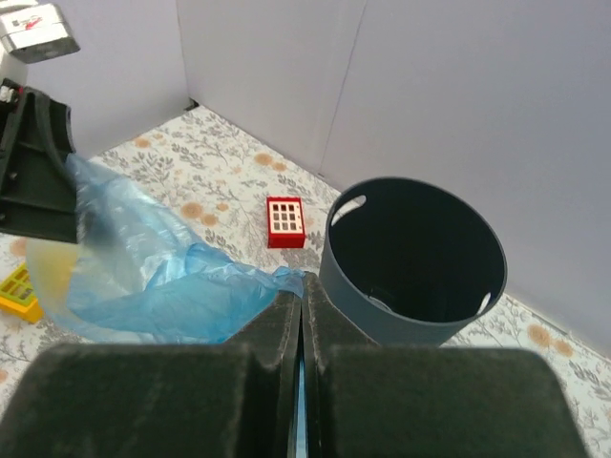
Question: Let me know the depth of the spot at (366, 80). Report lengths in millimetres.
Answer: approx. 613 millimetres

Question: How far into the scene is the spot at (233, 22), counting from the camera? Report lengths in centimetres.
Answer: approx. 71.0 centimetres

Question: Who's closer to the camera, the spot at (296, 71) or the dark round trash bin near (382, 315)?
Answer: the dark round trash bin near (382, 315)

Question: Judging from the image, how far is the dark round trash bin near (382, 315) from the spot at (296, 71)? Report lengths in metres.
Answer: approx. 0.516 metres

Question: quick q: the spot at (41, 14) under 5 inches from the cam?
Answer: no

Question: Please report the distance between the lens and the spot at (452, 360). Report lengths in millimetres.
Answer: approx. 33 millimetres

